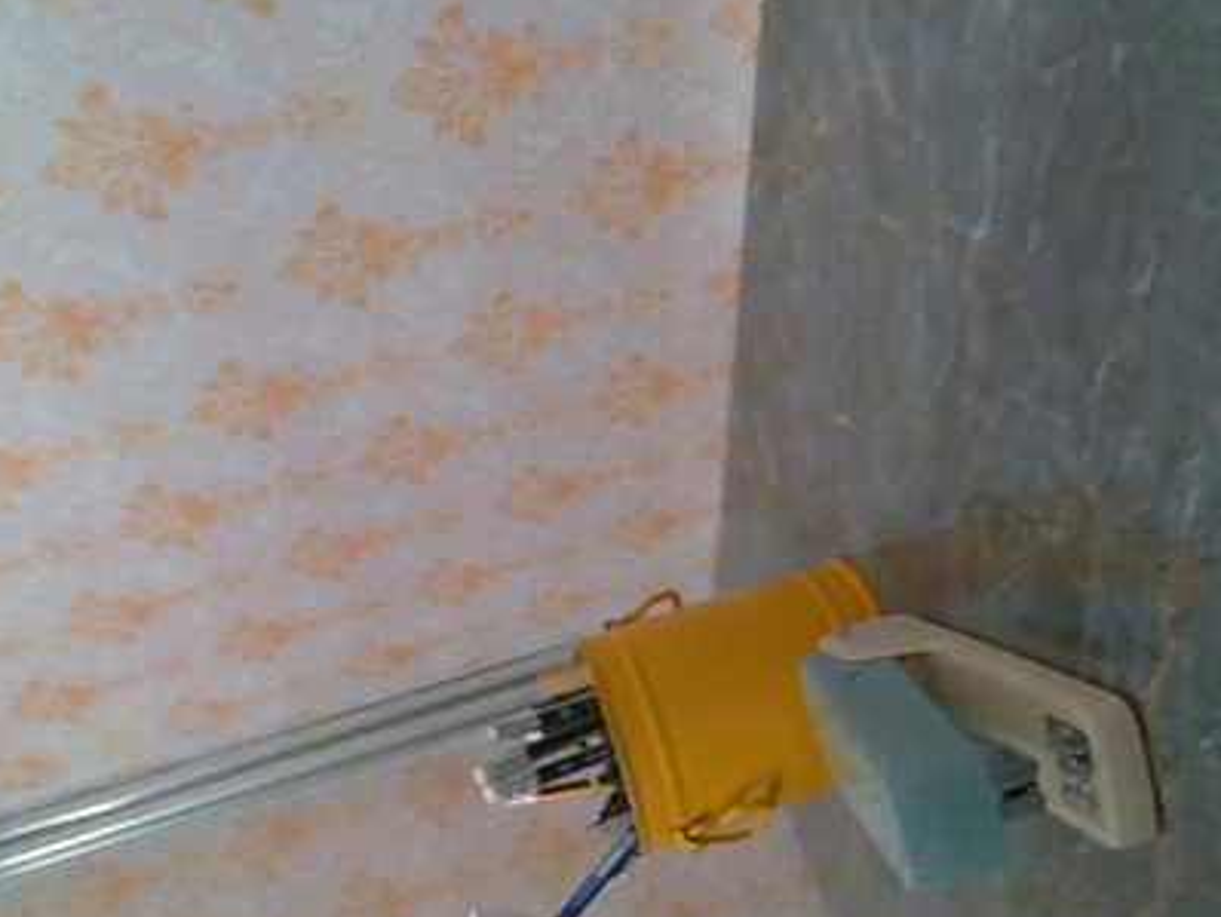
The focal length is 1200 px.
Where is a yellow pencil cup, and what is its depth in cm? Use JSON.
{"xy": [704, 700], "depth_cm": 45.2}
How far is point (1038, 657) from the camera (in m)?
0.345
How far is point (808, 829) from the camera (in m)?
0.720
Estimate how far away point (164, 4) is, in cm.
38.1
